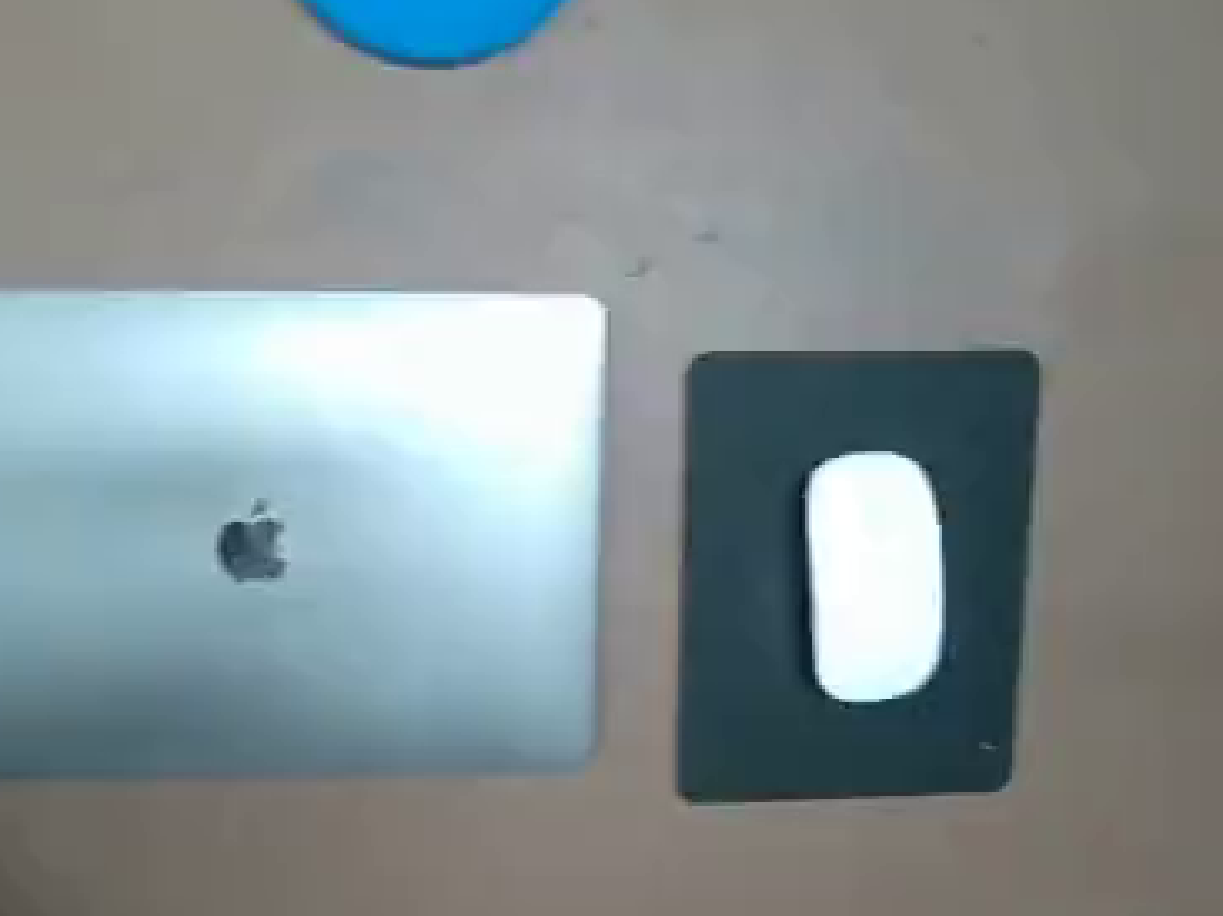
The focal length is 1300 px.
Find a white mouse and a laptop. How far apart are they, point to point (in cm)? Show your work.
White mouse: at (870, 569), depth ≈ 56.6 cm
Laptop: at (245, 536), depth ≈ 56.6 cm
Offset across the image ≈ 27.4 cm
Depth offset = 56.6 − 56.6 = 0.0 cm
Total distance = √(offset across the image² + depth offset²) = √(27.4² + 0.0²) = 27.4 cm
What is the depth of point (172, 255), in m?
0.545
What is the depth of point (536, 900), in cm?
61.1
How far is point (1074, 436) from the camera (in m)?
0.586
